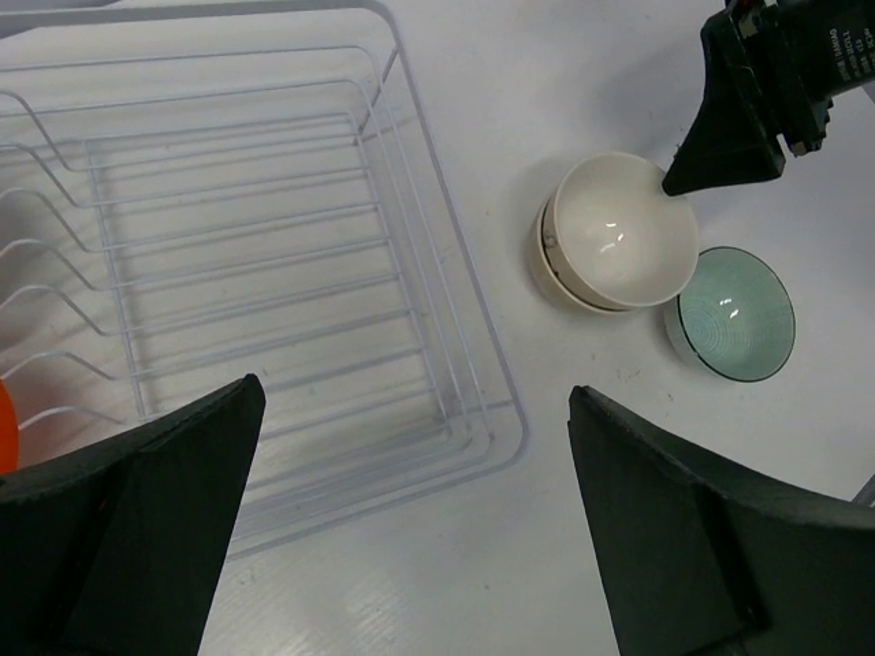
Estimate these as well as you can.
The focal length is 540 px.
The gripper's remaining advance to be level with the rack seen at (x=226, y=212) is 243 mm.
The gap from the gripper tips to the teal bowl seen at (x=730, y=324) is around 409 mm.
To line the gripper up with the rack seen at (x=226, y=212), it needs to move 156 mm left.
